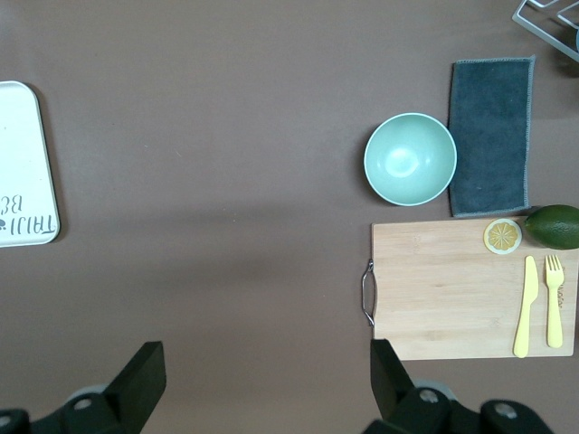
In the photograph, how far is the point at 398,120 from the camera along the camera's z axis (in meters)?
0.509

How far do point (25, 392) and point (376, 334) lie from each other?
643 mm

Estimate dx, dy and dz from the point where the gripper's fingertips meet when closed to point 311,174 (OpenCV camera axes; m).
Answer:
(0.043, -0.130, 0.401)

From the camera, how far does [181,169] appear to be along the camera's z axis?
0.570m

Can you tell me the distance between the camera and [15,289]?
607 mm

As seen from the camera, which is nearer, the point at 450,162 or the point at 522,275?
the point at 450,162

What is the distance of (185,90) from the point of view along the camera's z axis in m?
0.552

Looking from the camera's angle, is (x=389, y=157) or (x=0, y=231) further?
(x=0, y=231)

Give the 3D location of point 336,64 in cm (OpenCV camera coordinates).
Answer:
(7.0, -23.8, 53.9)

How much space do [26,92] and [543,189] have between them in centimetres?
84.2

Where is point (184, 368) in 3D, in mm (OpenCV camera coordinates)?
(-191, 267, 619)

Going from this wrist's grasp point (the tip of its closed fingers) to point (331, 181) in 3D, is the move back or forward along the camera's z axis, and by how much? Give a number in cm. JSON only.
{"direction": "forward", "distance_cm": 40.1}

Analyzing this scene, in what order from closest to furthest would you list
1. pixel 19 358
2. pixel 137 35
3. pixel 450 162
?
pixel 450 162, pixel 137 35, pixel 19 358

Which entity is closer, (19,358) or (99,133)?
(99,133)

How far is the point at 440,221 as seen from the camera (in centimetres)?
55.7

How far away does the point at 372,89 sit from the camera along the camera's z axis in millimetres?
542

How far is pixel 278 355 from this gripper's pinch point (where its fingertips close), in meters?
0.480

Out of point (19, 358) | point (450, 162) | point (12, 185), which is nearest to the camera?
point (450, 162)

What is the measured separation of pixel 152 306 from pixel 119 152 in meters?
0.267

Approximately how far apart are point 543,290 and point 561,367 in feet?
0.475

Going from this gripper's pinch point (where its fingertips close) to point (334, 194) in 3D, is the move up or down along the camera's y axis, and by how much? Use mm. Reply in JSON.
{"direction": "up", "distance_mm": 98}

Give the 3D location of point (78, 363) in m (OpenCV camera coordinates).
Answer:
(-0.384, 0.261, 0.624)

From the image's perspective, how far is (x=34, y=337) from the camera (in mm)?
619

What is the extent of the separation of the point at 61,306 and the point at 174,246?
23.4 centimetres

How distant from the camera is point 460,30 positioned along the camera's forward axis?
52.6cm

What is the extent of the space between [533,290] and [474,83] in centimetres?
34.5

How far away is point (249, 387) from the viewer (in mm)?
619
